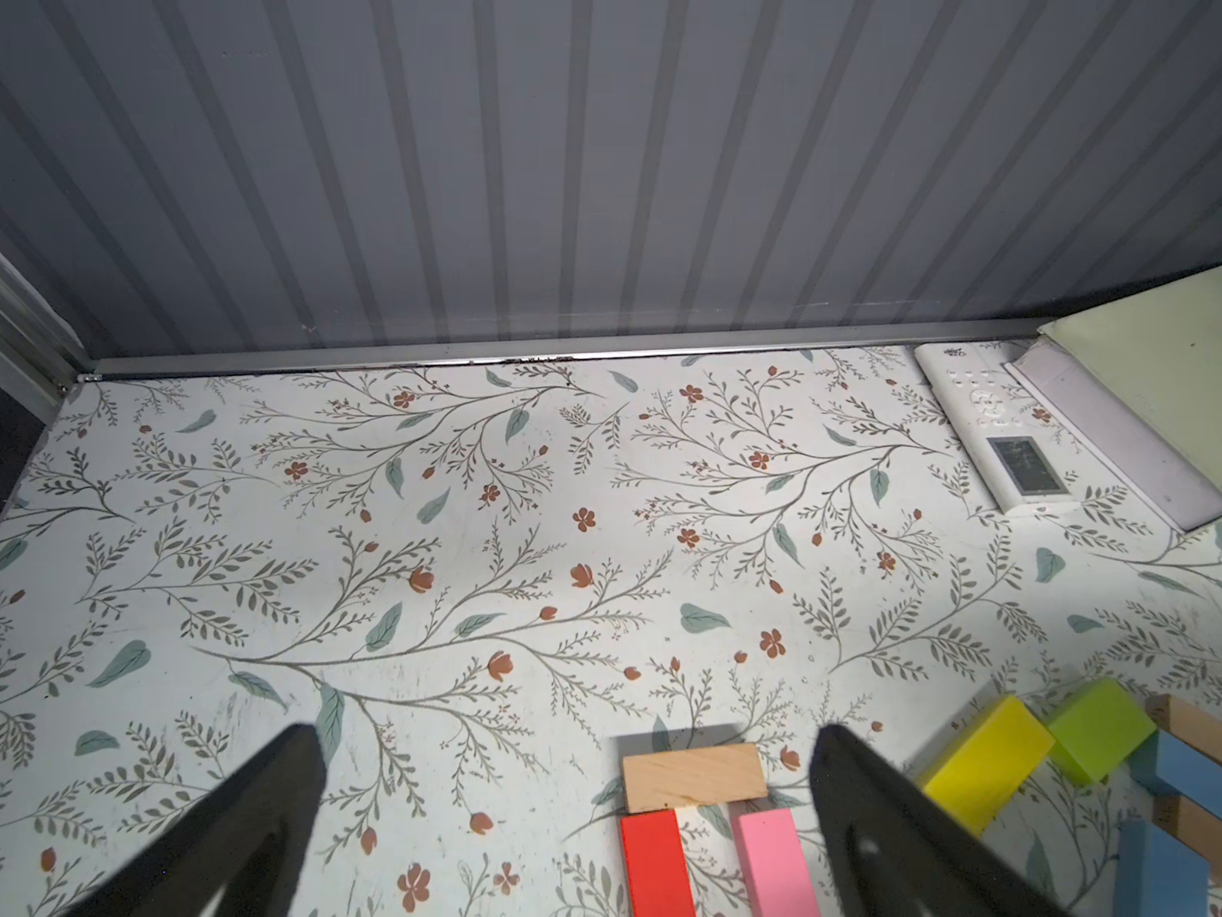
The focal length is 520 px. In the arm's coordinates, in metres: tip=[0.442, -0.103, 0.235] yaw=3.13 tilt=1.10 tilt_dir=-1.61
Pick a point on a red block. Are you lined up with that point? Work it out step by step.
Red block: at (648, 832)
Spot straight below the gripper: (538, 821)
Offset right in the picture ≈ 0.056 m
Offset up in the picture ≈ -0.005 m
Picture right, in the arm's axes = (cos(yaw), sin(yaw)) = (cos(3.13), sin(3.13)) = (-1.000, 0.012)
Picture up, in the arm's axes = (-sin(yaw), cos(yaw)) = (-0.012, -1.000)
Move = offset right × picture right + offset up × picture up = 0.056 × (-1.000, 0.012) + (-0.005) × (-0.012, -1.000) = (-0.056, 0.006) m
Target = tip + move = (0.442, -0.103) + (-0.056, 0.006) = (0.386, -0.097) m
Distance to move = √((-0.056)² + 0.006²) = 0.056 m
Lined up (within 0.02 m)? 0.056 ≥ 0.02, so no
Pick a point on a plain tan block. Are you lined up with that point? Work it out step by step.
Plain tan block: at (699, 775)
Spot straight below the gripper: (538, 821)
Offset right in the picture ≈ 0.085 m
Offset up in the picture ≈ 0.018 m
Picture right, in the arm's axes = (cos(yaw), sin(yaw)) = (cos(3.13), sin(3.13)) = (-1.000, 0.012)
Picture up, in the arm's axes = (-sin(yaw), cos(yaw)) = (-0.012, -1.000)
Move = offset right × picture right + offset up × picture up = 0.085 × (-1.000, 0.012) + 0.018 × (-0.012, -1.000) = (-0.085, -0.017) m
Target = tip + move = (0.442, -0.103) + (-0.085, -0.017) = (0.357, -0.120) m
Distance to move = √((-0.085)² + (-0.017)²) = 0.087 m
Lined up (within 0.02 m)? 0.087 ≥ 0.02, so no
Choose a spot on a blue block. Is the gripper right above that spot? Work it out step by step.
Blue block: at (1172, 769)
Spot straight below the gripper: (538, 821)
Offset right in the picture ≈ 0.354 m
Offset up in the picture ≈ 0.022 m
Picture right, in the arm's axes = (cos(yaw), sin(yaw)) = (cos(3.13), sin(3.13)) = (-1.000, 0.012)
Picture up, in the arm's axes = (-sin(yaw), cos(yaw)) = (-0.012, -1.000)
Move = offset right × picture right + offset up × picture up = 0.354 × (-1.000, 0.012) + 0.022 × (-0.012, -1.000) = (-0.354, -0.018) m
Target = tip + move = (0.442, -0.103) + (-0.354, -0.018) = (0.088, -0.121) m
Distance to move = √((-0.354)² + (-0.018)²) = 0.354 m
Lined up (within 0.02 m)? 0.354 ≥ 0.02, so no
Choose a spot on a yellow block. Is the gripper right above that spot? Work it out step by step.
Yellow block: at (1000, 750)
Spot straight below the gripper: (538, 821)
Offset right in the picture ≈ 0.258 m
Offset up in the picture ≈ 0.031 m
Picture right, in the arm's axes = (cos(yaw), sin(yaw)) = (cos(3.13), sin(3.13)) = (-1.000, 0.012)
Picture up, in the arm's axes = (-sin(yaw), cos(yaw)) = (-0.012, -1.000)
Move = offset right × picture right + offset up × picture up = 0.258 × (-1.000, 0.012) + 0.031 × (-0.012, -1.000) = (-0.258, -0.028) m
Target = tip + move = (0.442, -0.103) + (-0.258, -0.028) = (0.184, -0.131) m
Distance to move = √((-0.258)² + (-0.028)²) = 0.260 m
Lined up (within 0.02 m)? 0.260 ≥ 0.02, so no
